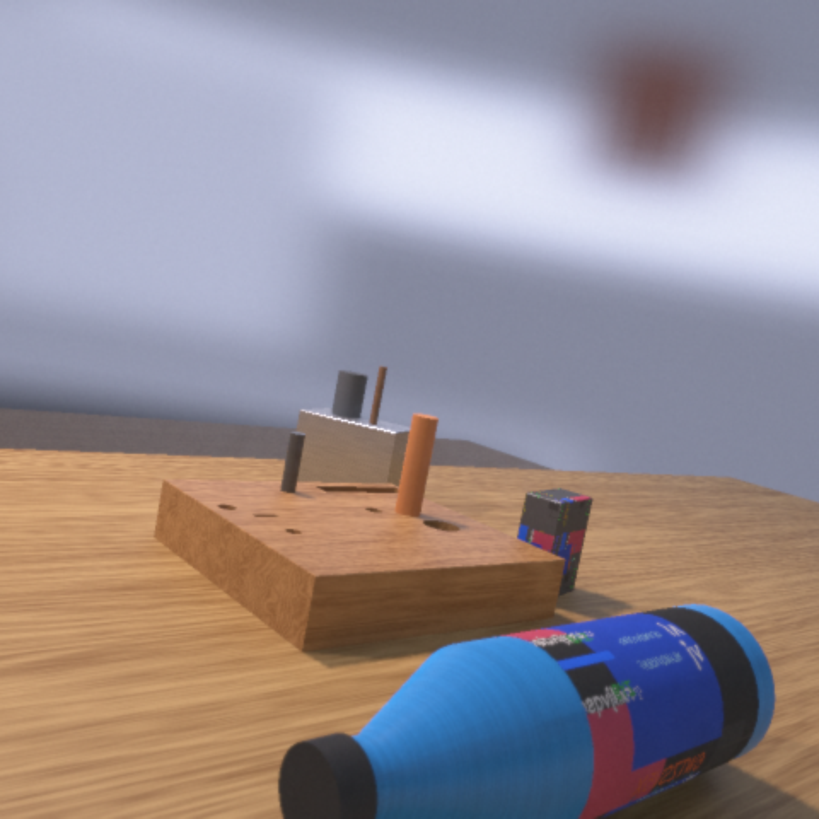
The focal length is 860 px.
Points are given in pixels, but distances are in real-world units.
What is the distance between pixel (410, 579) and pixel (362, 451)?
310 millimetres.
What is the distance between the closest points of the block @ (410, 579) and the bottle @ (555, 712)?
112 millimetres.
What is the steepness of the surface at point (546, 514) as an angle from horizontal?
90 degrees.
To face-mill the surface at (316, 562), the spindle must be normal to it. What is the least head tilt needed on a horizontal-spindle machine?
90 degrees.
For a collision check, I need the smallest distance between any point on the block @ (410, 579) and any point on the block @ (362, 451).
72 millimetres.
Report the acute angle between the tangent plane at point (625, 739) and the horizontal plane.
71 degrees.
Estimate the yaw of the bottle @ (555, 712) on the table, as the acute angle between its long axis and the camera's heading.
48 degrees.
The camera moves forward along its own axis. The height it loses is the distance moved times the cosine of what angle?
84 degrees.
